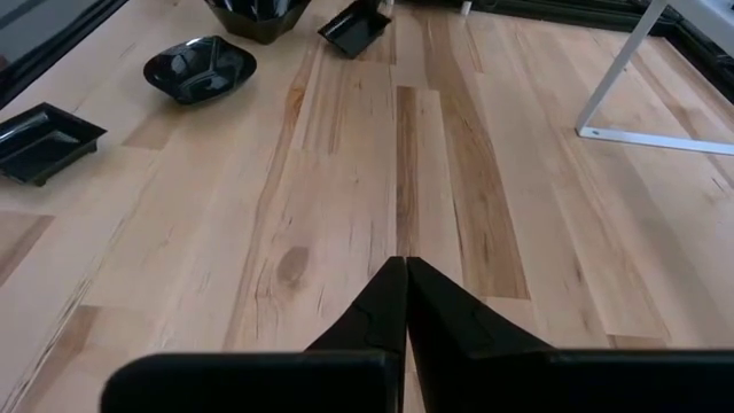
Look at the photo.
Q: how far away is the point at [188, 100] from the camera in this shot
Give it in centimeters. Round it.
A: around 30cm
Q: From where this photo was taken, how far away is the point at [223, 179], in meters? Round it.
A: around 0.27m
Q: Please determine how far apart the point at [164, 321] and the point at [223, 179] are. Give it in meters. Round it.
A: around 0.11m
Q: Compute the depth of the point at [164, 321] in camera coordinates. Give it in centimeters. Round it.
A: around 20cm
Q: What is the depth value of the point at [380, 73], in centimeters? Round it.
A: around 39cm
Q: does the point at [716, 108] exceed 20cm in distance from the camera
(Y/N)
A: Y
